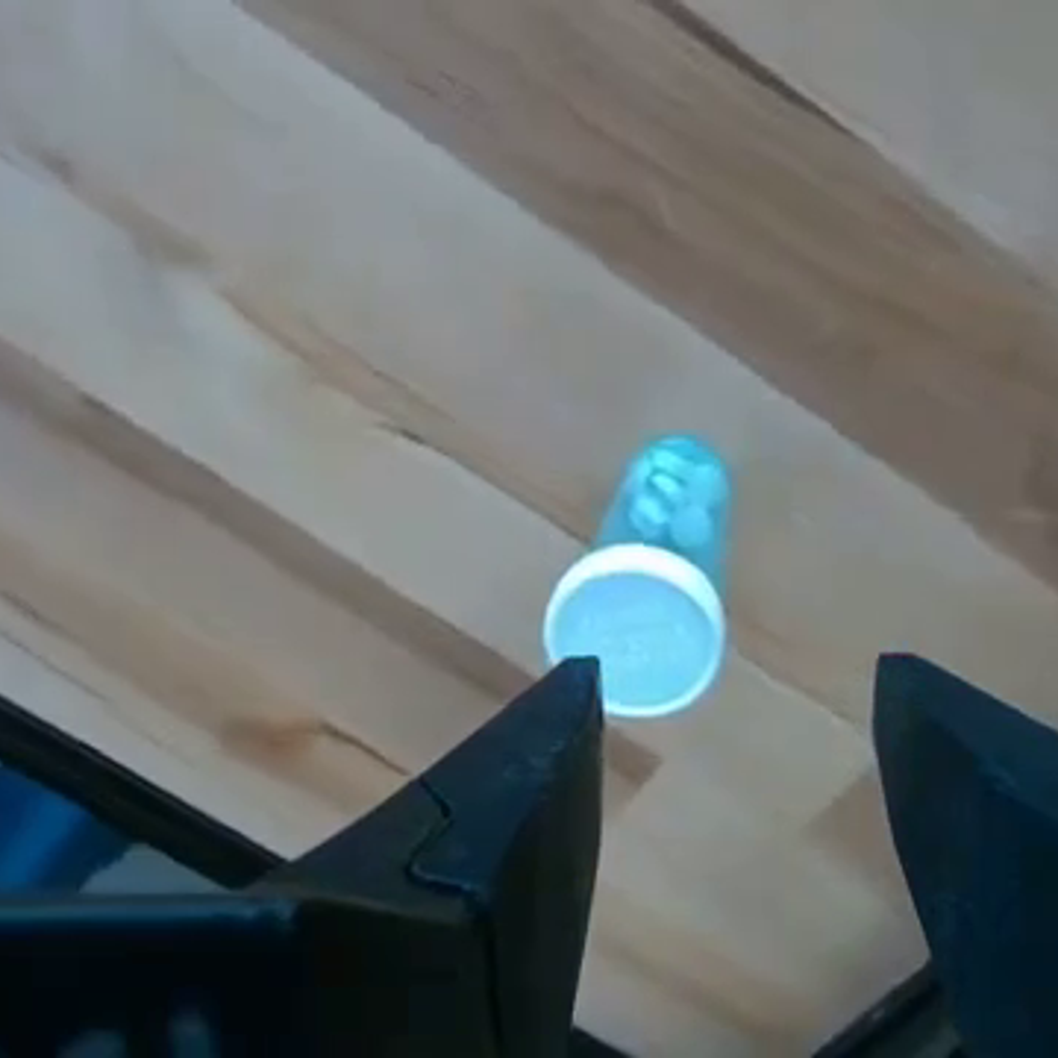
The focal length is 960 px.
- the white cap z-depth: 13.8 cm.
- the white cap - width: 2.6 cm.
